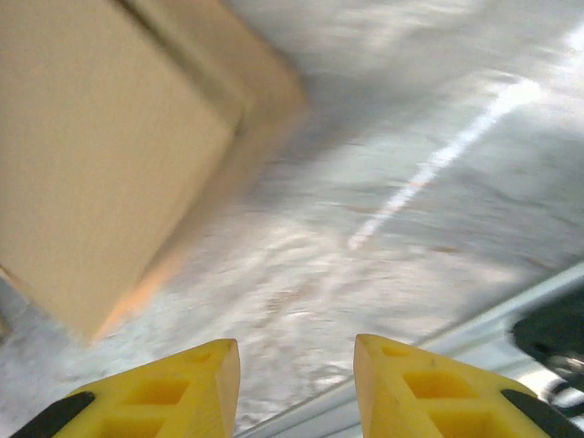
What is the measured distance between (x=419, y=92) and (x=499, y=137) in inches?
1.47

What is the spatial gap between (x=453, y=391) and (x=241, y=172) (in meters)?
0.141

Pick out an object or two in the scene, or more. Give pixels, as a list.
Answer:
- box [100, 164]

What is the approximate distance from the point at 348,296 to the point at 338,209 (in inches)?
2.57

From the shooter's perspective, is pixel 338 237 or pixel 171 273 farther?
pixel 171 273

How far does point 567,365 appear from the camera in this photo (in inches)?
7.93

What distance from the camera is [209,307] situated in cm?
26.9

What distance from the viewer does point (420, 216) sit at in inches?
6.85

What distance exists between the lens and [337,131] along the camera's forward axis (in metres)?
0.159

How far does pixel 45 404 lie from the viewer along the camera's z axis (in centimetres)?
55.0

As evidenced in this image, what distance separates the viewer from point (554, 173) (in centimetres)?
14.5

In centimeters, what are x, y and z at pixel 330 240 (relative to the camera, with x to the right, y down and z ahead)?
(2.1, 1.2, 19.8)

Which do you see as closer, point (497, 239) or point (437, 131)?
point (437, 131)

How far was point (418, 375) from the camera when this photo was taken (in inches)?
2.81

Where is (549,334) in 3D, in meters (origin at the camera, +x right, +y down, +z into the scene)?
(0.139, 0.063, 0.192)

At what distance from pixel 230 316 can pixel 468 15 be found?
232 millimetres

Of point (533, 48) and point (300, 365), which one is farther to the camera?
point (300, 365)

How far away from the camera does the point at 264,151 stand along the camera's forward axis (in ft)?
0.577
